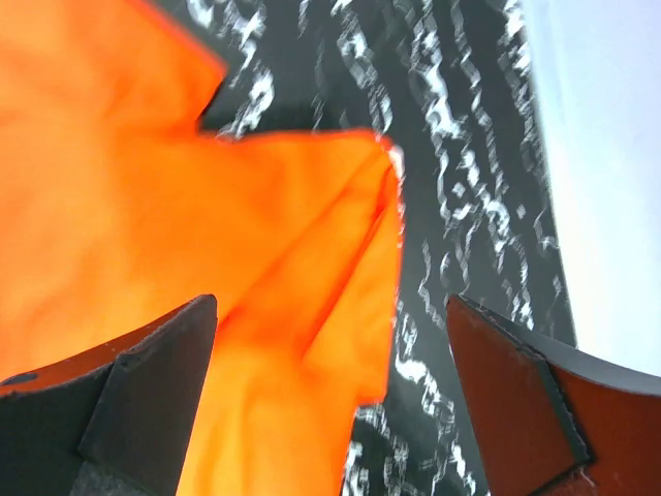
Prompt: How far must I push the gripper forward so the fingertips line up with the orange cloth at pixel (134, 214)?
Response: approximately 13.5 cm

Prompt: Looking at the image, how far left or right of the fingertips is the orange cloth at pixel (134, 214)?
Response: left 14.7 cm

